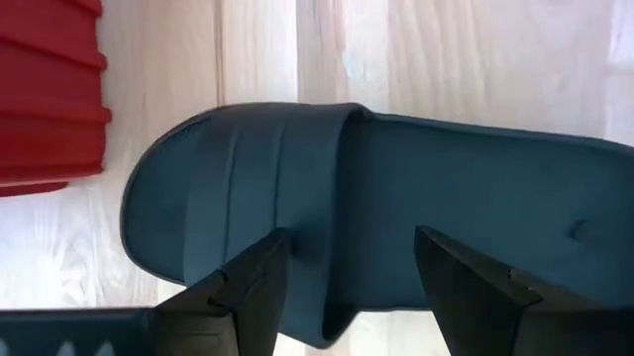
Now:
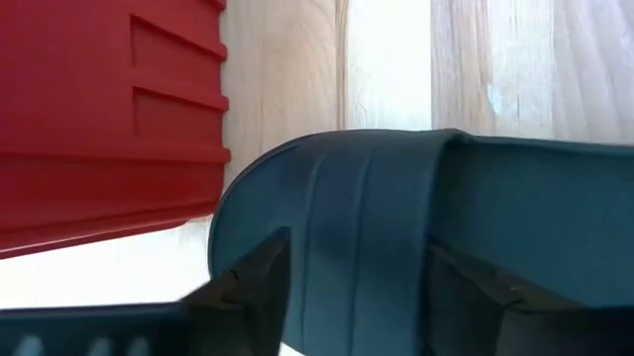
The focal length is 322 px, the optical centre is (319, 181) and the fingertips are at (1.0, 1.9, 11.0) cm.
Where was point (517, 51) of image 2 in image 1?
[363, 23]
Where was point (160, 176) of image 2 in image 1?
[25, 131]
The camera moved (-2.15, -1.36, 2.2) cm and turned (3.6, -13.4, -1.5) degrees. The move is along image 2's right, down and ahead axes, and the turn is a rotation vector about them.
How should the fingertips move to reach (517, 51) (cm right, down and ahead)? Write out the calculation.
Same point in image 1: (363, 23)
Lens distortion: small
Without the rotation = (363, 23) rotated by (-3.6, 13.4, 1.5) degrees = (445, 41)
Disparity in x = 445 - 517 = -72 px
Pixels from centre = 445 - 319 = 126 px
Depth = (focal length * move right - pixels from centre * move ahead) / disparity = (322 * (-2.15) - 126 * 2.2) / (-72) = (-692.3 - 277.2) / (-72) = -969.5 / (-72) = 13.5 cm
Right of the camera = (x - centre x) * depth / focal length = (517 - 319) * 13.5 / 322 = 8.3 cm
Down from the camera = (y - centre y) * depth / focal length = (51 - 181) * 13.5 / 322 = -5.5 cm
From the fingertips = (right, down, depth) - fingertips = (8.3, -5.5, 13.5) - (1.0, 1.9, 11.0) = (7.3, -7.4, 2.5) cm
Between the fingers? no
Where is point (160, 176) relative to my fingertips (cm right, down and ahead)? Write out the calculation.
Same point in image 1: (25, 131)
Lens distortion: small
Without the rotation = (25, 131) rotated by (-3.6, 13.4, 1.5) degrees = (143, 152)
Disparity in y = 152 - 176 = -24 px
Pixels from centre = 152 - 181 = -29 px
Depth = (focal length * move down - pixels from centre * move ahead) / disparity = (322 * (-1.36) - (-29) * 2.2) / (-24) = (-437.92 - (-63.8)) / (-24) = -374.12 / (-24) = 15.6 cm
Right of the camera = (x - centre x) * depth / focal length = (160 - 319) * 15.6 / 322 = -7.7 cm
Down from the camera = (y - centre y) * depth / focal length = (176 - 181) * 15.6 / 322 = -0.2 cm
From the fingertips = (right, down, depth) - fingertips = (-7.7, -0.2, 15.6) - (1.0, 1.9, 11.0) = (-8.7, -2.1, 4.6) cm
Between the fingers? no
